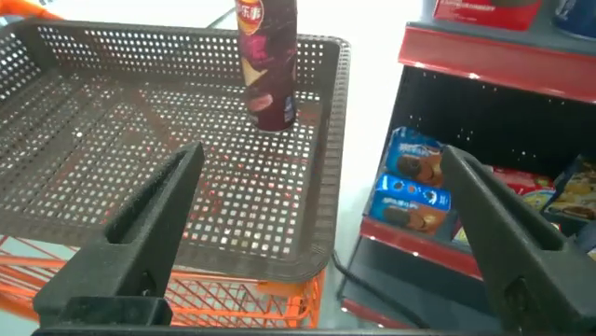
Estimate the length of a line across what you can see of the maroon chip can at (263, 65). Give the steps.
Real size ≈ 5.9 cm
Edge pixels: (242, 65), (295, 65)
Size in the image = 295 − 242 = 53 px
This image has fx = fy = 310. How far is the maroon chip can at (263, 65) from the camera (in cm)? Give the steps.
Distance from the camera = focal length × real size / size in the image = 310 × 5.9 / 53 = 34.5 cm
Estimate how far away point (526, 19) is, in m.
0.304
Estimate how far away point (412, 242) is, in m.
0.587
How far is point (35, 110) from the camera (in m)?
0.438
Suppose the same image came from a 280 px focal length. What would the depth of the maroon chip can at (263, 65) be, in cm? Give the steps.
Distance from the camera = focal length × real size / size in the image = 280 × 5.9 / 53 = 31.2 cm
